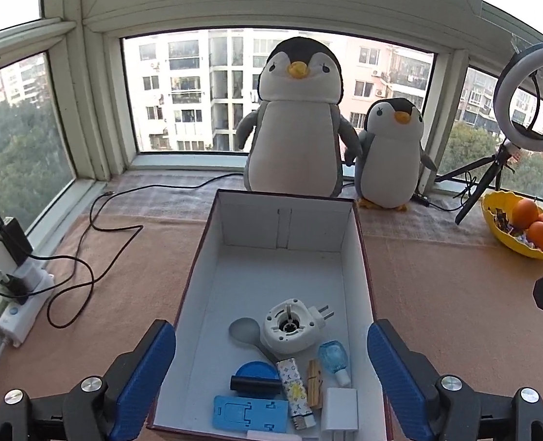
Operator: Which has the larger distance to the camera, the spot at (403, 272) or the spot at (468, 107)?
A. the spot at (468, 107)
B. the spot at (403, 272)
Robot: A. the spot at (468, 107)
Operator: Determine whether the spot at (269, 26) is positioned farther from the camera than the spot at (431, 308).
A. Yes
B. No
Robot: A. Yes
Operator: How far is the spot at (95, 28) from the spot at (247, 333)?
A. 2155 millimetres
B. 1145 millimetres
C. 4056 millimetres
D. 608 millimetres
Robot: D. 608 millimetres
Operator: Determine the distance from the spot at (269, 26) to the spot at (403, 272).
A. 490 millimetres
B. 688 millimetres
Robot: A. 490 millimetres
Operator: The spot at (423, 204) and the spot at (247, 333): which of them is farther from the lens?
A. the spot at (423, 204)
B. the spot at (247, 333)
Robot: A. the spot at (423, 204)
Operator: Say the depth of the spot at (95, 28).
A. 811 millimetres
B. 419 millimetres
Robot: B. 419 millimetres
